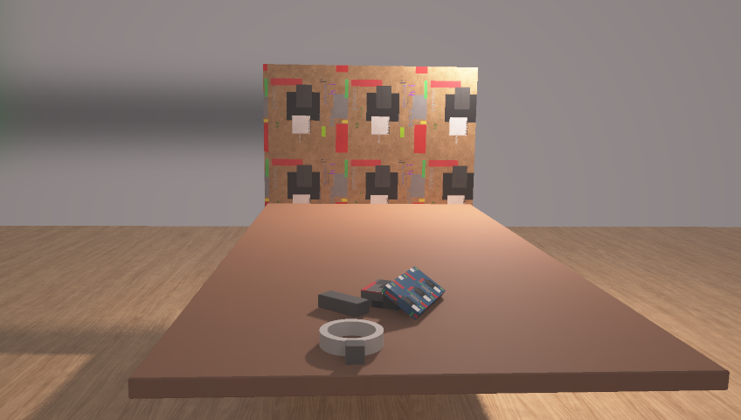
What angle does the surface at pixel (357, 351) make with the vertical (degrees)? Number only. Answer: 0
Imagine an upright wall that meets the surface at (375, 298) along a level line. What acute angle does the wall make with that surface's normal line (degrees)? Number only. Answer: 90
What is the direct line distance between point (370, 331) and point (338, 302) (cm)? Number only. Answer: 14
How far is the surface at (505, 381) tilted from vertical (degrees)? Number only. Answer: 0
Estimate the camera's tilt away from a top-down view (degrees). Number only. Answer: 81
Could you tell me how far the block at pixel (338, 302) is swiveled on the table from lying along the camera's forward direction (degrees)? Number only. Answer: 52
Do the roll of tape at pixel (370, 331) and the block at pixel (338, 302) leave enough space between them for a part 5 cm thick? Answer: Yes.
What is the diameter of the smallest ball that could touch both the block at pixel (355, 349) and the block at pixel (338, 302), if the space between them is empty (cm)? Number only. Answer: 18
